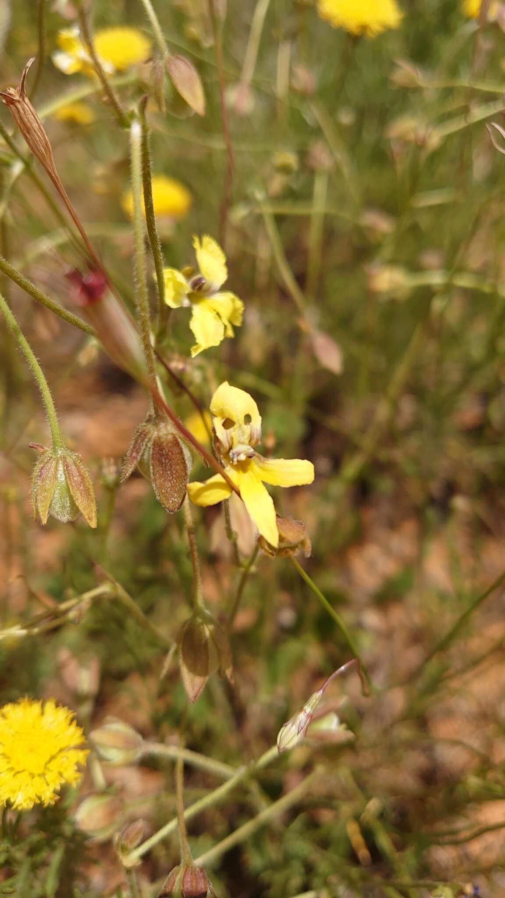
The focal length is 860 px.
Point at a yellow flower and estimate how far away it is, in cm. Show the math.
Position in the image: (247, 461)
Edges: (222, 384), (276, 546)
Size in the image = √((276 − 222)² + (546 − 384)²) = 171 px
Actual size ≈ 1.8 cm
Depth = focal length × actual size ÷ size in the image = 860 × 1.8 ÷ 171 = 9.1 cm
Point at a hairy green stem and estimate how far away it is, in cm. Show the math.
Position in the image: (336, 620)
Edges: (291, 557), (372, 689)
Size in the image = √((372 − 291)² + (689 − 557)²) = 155 px
Actual size ≈ 1.8 cm
Depth = focal length × actual size ÷ size in the image = 860 × 1.8 ÷ 155 = 10.0 cm
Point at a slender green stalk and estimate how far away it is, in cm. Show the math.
Position in the image: (140, 249)
Edges: (133, 121), (153, 383)
Size in the image = √((153 − 133)² + (383 − 121)²) = 263 px
Actual size ≈ 2.4 cm
Depth = focal length × actual size ÷ size in the image = 860 × 2.4 ÷ 263 = 7.8 cm
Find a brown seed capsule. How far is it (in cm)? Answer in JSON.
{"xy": [160, 461], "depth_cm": 8.4}
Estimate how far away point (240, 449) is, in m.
0.090
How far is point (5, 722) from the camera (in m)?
0.097
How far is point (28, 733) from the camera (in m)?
0.097
